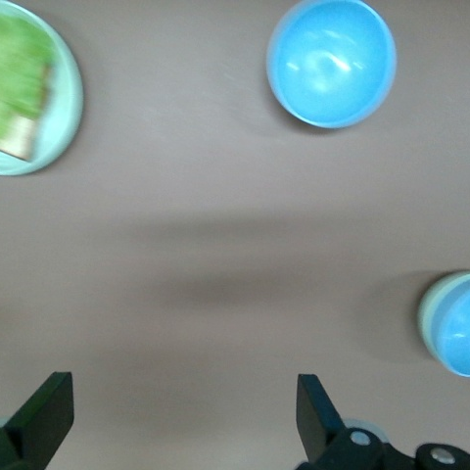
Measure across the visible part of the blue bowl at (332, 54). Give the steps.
Physical size ~ 14.1 cm
Edges: (266, 64), (396, 64)
Apparent size = 396 - 266 = 130 px
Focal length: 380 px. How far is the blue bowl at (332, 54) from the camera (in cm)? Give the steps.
Depth = focal length * physical size / apparent size = 380 * 14.1 / 130 = 41.2 cm
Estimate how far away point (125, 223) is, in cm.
50.2
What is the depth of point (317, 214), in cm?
49.7
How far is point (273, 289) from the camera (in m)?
0.519
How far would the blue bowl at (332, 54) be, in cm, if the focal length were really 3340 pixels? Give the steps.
Depth = focal length * physical size / apparent size = 3340 * 14.1 / 130 = 362.3 cm
